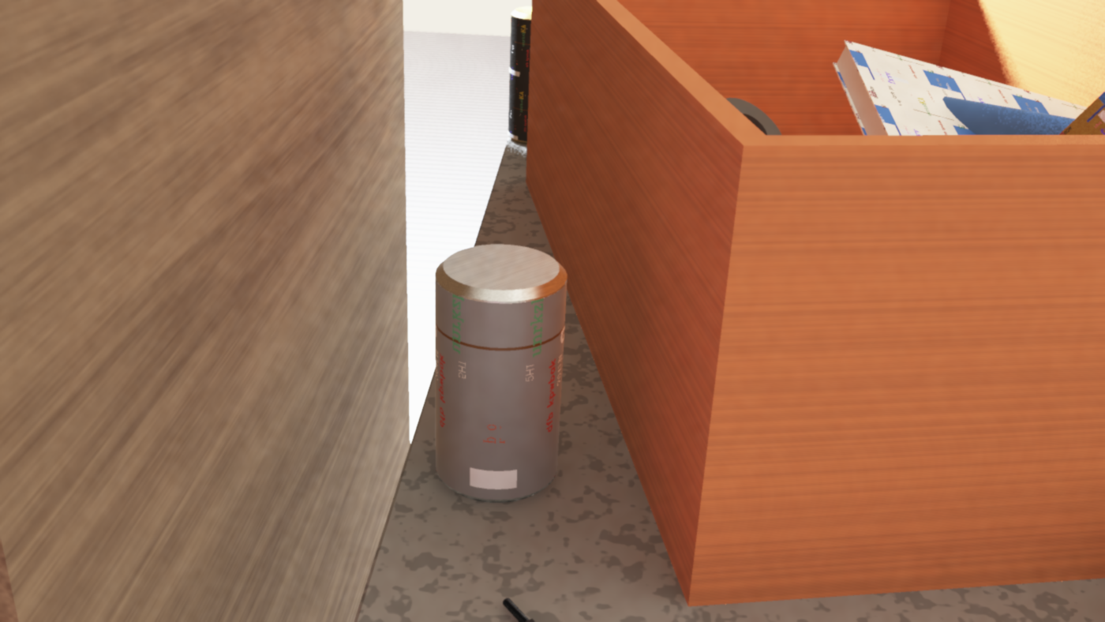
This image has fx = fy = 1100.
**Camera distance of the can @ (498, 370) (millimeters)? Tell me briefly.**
Looks like 536 mm.

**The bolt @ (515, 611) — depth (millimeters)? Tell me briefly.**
493 mm or so.

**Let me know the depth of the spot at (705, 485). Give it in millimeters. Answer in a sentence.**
The camera is 479 mm from the spot at (705, 485).

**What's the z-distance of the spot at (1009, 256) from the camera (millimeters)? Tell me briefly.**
Depth: 452 mm.

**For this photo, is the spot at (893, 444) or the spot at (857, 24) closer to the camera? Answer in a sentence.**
The nearer one is the spot at (893, 444).

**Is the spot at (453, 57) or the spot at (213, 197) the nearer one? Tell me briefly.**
the spot at (213, 197)

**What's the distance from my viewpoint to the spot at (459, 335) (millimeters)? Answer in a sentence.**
That's 535 mm.

